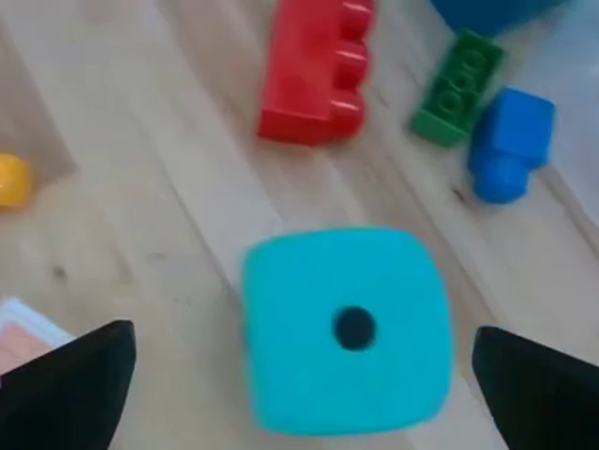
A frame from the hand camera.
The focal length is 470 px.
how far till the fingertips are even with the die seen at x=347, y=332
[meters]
Close to 0.062 m.
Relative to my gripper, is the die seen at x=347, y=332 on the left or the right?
Easy: right.
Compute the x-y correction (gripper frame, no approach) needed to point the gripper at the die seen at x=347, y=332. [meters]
Shift 0.021 m right and 0.031 m down.
